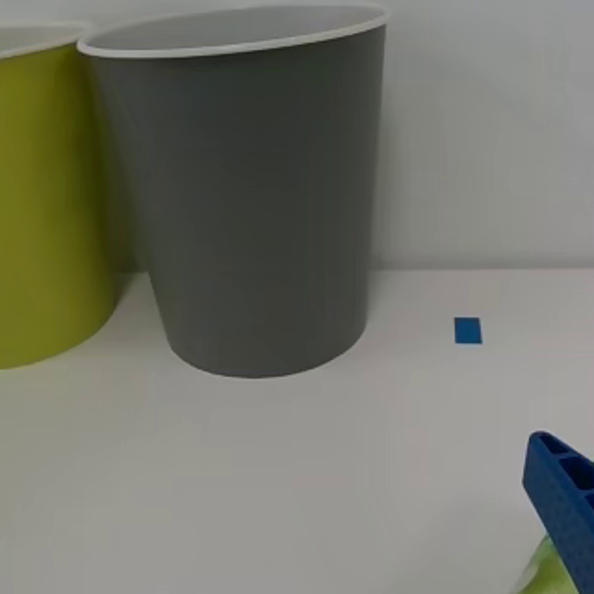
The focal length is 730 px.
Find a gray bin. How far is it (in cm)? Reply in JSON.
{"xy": [251, 173], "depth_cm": 43.7}
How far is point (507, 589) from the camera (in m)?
0.336
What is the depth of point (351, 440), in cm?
44.2
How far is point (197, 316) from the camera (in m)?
0.502
